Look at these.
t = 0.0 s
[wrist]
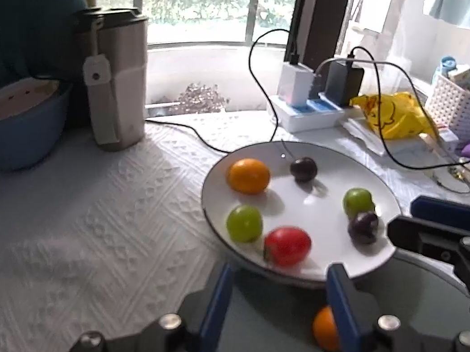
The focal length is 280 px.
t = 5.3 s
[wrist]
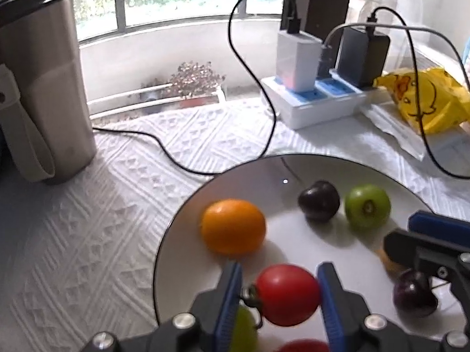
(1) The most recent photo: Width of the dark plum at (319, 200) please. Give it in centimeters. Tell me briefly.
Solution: Close to 3 centimeters.
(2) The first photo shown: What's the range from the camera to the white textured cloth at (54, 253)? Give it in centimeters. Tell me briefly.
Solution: About 17 centimeters from the camera.
